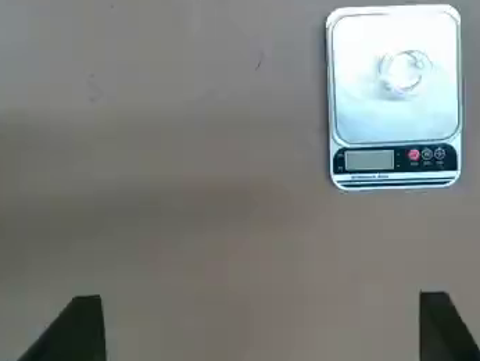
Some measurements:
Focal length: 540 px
Q: how far are the fingertips from the scale near (394, 56)? [millimetres] -> 450 mm
